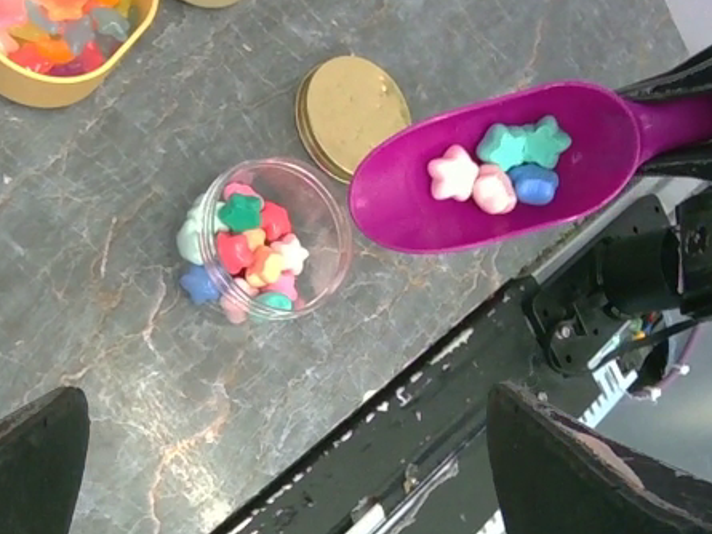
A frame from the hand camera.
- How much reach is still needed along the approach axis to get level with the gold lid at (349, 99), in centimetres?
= 30.7
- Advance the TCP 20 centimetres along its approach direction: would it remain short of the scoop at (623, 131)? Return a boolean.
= False
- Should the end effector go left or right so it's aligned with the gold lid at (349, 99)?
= right
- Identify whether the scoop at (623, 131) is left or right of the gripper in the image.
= right
